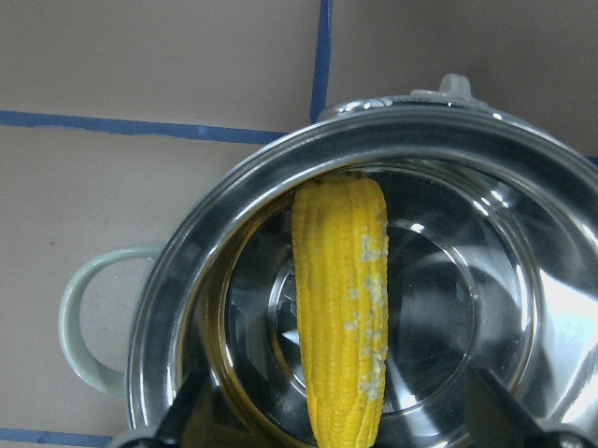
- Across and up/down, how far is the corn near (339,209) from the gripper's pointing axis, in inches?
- Right 0.2 in, then up 2.3 in.
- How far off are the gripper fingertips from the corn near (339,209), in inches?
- ~3.3 in.
